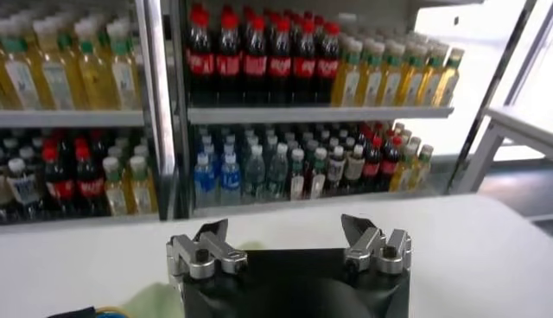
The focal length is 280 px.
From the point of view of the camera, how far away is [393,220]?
13.31 inches

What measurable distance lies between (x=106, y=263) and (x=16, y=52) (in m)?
0.67

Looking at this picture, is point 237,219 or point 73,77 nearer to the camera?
point 237,219

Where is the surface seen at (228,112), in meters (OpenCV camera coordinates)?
(-0.142, -0.131, 0.783)

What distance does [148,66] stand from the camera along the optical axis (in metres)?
0.59

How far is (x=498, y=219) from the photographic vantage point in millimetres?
355

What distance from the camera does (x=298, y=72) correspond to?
0.80m

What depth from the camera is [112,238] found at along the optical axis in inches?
10.77

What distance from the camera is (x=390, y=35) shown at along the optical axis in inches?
39.61

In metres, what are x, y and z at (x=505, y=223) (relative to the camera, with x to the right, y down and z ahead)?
(0.283, 0.079, 0.351)

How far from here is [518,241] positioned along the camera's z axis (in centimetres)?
32.4

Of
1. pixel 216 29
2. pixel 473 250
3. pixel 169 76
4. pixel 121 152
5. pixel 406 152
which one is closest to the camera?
pixel 473 250

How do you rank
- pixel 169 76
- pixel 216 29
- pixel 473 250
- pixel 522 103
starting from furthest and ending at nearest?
pixel 522 103 > pixel 216 29 > pixel 169 76 > pixel 473 250

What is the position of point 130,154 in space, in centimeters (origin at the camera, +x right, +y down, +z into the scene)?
(-46.6, -1.9, 88.2)

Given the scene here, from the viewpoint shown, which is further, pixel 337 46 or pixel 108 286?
pixel 337 46

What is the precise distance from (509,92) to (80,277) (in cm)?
241.6

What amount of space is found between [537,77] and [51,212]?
265.4 cm

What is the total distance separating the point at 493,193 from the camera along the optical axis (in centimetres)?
186.4

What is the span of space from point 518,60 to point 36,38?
2385 mm

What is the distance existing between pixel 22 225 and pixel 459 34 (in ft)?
6.75

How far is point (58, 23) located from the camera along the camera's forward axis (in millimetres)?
656

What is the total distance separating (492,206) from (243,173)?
67.1 centimetres
